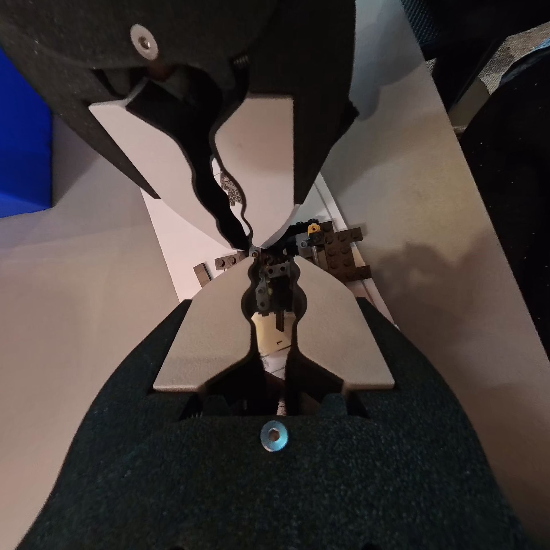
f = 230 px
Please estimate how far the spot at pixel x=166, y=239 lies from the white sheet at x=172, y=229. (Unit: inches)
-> 0.4 in
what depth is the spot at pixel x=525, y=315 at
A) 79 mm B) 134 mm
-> B) 134 mm
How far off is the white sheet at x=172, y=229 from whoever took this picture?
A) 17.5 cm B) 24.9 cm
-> A) 17.5 cm
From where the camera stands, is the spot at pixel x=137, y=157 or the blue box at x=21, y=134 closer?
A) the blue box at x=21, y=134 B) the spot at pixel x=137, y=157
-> B) the spot at pixel x=137, y=157
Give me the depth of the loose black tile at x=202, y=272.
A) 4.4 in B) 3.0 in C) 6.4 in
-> C) 6.4 in
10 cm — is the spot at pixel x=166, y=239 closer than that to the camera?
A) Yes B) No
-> B) No
